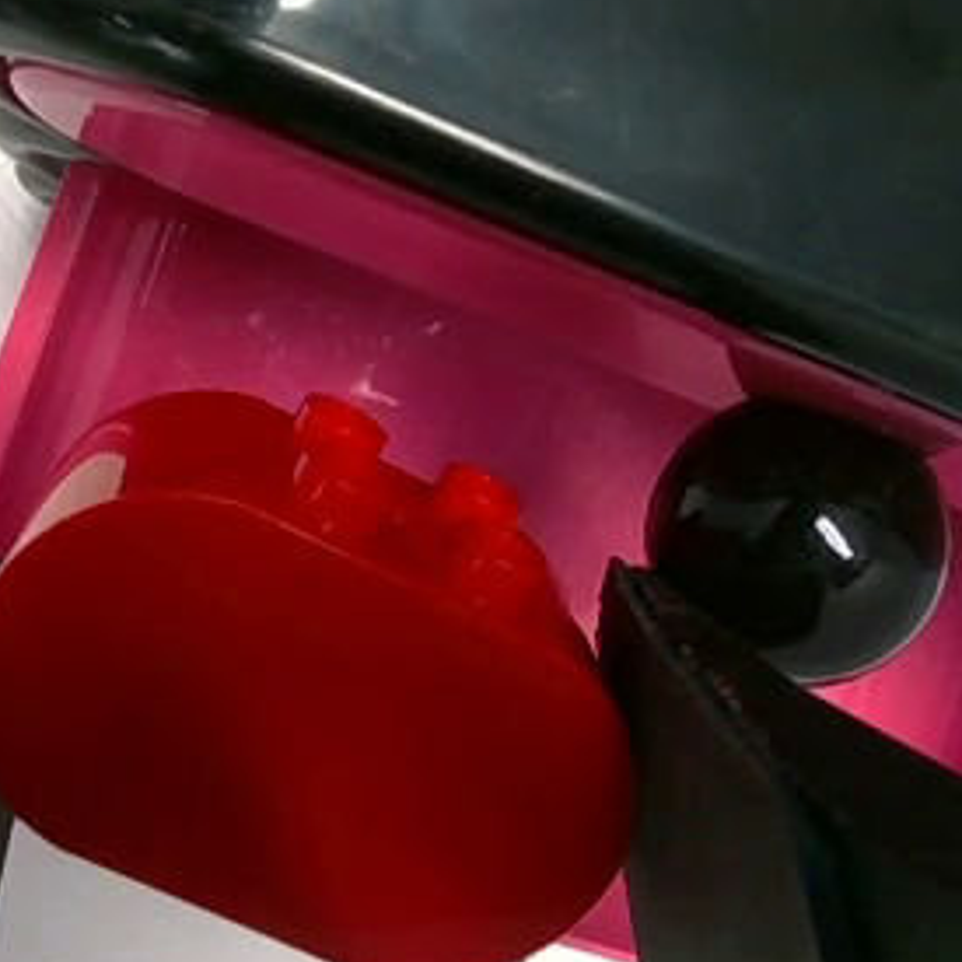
Q1. Using the usual image convention with the origin at the top-left corner, which has a smaller row index: the dark shiny round knob or the red brick at pixel 309,753?
A1. The dark shiny round knob

Q2. In the horizontal range covered by the red brick at pixel 309,753 and the dark shiny round knob, is the dark shiny round knob at the right or left end?
A2. Right

Q3. Which side edge, left or right, could the dark shiny round knob reach only after the longer sideways trip?
A3. Left

